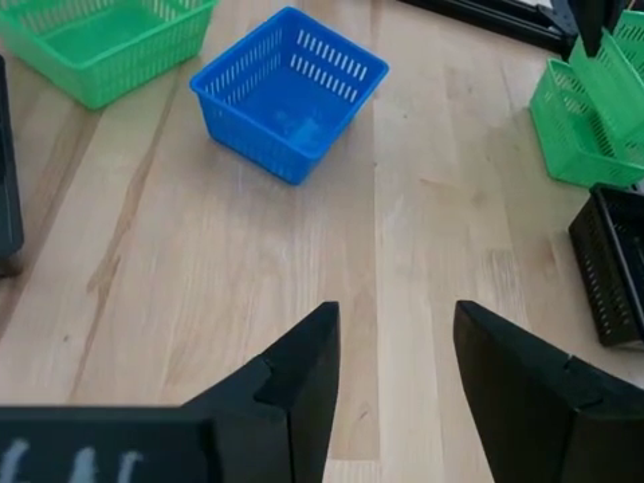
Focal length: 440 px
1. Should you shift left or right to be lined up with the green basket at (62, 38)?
left
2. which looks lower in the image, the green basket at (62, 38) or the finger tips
the finger tips
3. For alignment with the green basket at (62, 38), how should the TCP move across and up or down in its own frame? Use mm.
left 264 millimeters and up 93 millimeters
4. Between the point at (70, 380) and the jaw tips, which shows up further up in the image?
the jaw tips
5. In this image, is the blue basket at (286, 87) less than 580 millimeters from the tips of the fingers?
yep
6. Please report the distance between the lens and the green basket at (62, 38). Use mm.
372 millimeters
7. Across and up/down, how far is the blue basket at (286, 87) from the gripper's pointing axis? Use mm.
left 79 millimeters and up 51 millimeters
